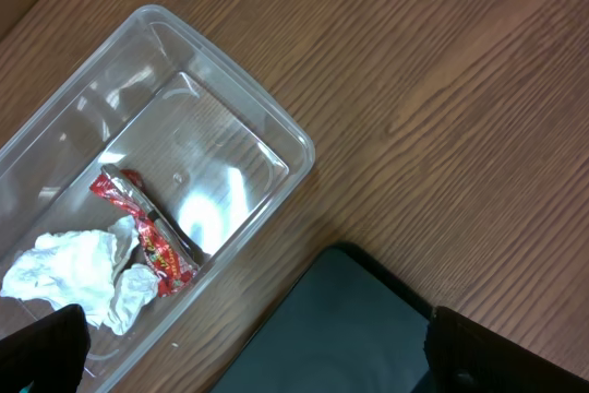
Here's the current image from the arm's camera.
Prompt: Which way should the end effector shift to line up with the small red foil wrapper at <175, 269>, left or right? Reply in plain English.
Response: In this image, the small red foil wrapper at <175, 269> sits on the gripper's left.

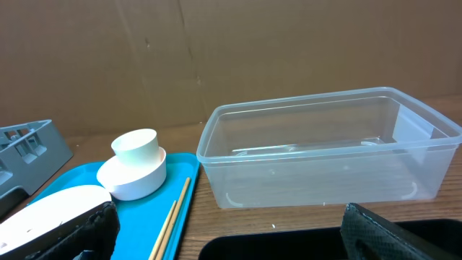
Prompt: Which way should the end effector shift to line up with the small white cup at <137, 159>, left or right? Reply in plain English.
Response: In this image, the small white cup at <137, 159> sits on the gripper's left.

